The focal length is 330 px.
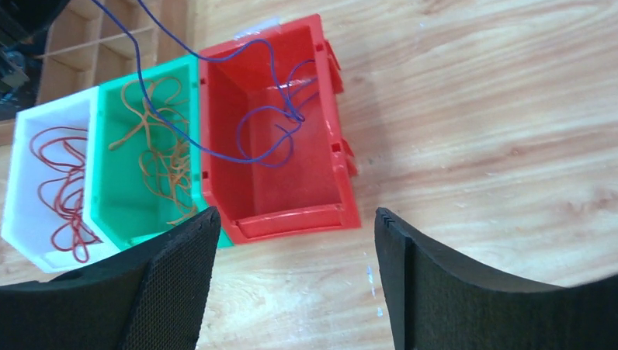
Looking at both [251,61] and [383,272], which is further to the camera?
[251,61]

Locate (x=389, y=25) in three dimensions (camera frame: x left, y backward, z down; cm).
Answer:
(-8.4, -34.4, -15.6)

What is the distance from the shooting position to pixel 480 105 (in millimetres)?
298

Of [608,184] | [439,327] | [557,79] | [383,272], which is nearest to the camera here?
[439,327]

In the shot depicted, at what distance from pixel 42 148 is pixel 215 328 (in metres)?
0.289

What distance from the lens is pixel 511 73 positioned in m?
0.296

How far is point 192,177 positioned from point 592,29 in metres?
0.366

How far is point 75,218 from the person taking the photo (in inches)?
14.17

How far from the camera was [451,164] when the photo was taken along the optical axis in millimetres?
295

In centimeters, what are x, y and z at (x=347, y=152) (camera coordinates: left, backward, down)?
(-3.1, -27.1, -1.8)

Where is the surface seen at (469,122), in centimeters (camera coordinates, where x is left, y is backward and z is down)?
(-14.5, -29.8, -4.8)

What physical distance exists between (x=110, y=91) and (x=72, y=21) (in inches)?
8.67

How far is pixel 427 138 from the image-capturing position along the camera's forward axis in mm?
307

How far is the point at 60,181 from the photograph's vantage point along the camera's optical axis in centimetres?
39.7

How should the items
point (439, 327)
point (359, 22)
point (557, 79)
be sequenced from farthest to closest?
1. point (359, 22)
2. point (557, 79)
3. point (439, 327)

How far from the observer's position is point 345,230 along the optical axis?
312 mm

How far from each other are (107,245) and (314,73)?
0.275 m

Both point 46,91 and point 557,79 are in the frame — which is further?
point 46,91

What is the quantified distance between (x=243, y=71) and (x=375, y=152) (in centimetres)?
15.4

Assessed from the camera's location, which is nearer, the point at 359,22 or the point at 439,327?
the point at 439,327

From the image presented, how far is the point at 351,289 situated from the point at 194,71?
24.6cm

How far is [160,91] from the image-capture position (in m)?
0.342

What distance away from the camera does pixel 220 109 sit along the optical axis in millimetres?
312
